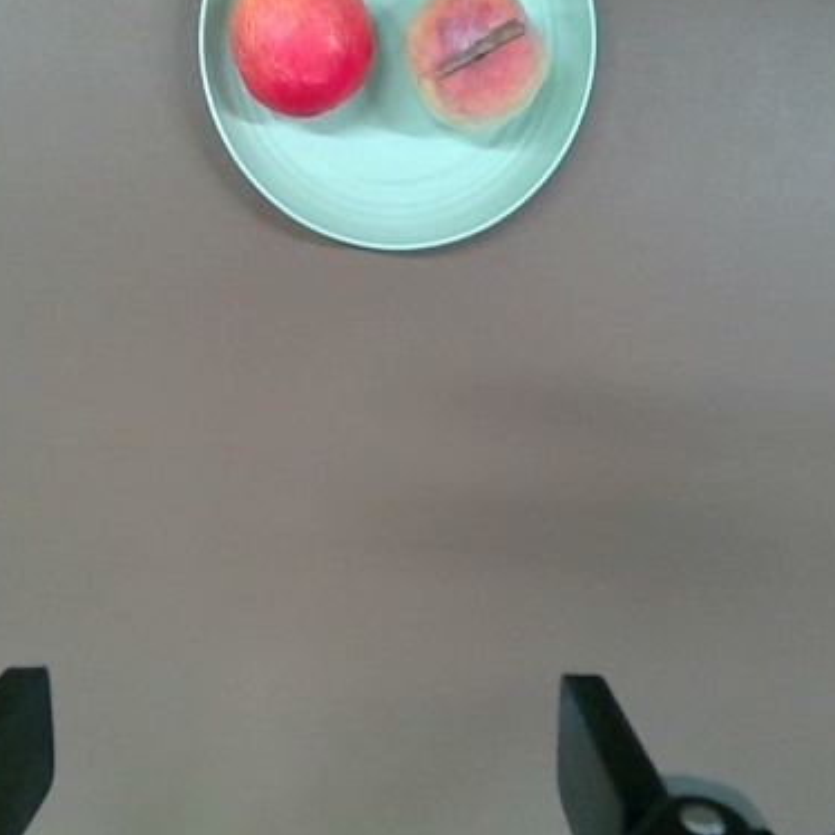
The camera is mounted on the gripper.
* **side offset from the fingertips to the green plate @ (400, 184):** Right by 3 cm
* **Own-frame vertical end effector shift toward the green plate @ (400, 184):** Up
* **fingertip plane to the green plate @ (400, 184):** 38 cm
